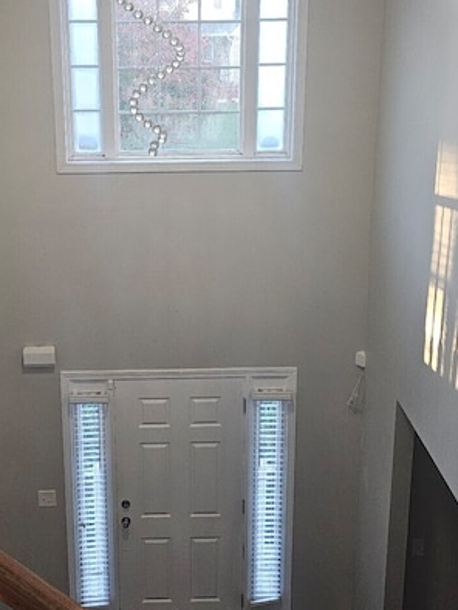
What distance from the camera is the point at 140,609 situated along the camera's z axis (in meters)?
7.07

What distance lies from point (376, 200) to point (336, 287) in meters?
0.68

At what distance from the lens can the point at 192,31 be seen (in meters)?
5.82

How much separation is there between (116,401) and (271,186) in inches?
73.2

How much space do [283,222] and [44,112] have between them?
68.2 inches

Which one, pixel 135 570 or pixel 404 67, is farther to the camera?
pixel 135 570

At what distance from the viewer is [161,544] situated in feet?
22.7

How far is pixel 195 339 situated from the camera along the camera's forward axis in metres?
6.40

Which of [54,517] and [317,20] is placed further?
[54,517]

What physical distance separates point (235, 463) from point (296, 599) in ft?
3.89

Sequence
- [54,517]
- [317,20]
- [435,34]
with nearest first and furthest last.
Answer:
[435,34] < [317,20] < [54,517]

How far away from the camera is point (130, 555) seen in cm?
691

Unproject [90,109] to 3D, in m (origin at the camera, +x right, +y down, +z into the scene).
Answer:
(-0.91, -1.28, 5.90)

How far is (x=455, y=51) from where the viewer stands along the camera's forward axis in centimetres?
441

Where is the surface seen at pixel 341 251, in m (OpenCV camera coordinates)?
(0.75, -0.37, 6.24)

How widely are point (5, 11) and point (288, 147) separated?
2015 mm

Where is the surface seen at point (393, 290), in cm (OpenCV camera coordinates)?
(101, -10, 570)

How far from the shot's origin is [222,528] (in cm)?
691

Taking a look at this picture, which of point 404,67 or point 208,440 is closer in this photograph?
point 404,67

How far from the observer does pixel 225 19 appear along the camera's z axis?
5.80 m

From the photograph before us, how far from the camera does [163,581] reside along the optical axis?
7011mm

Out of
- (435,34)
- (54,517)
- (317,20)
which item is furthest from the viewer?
(54,517)

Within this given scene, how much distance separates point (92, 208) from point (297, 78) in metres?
1.58
